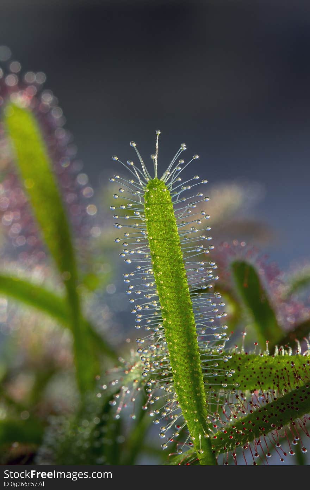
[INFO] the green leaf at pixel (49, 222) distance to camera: 79 mm
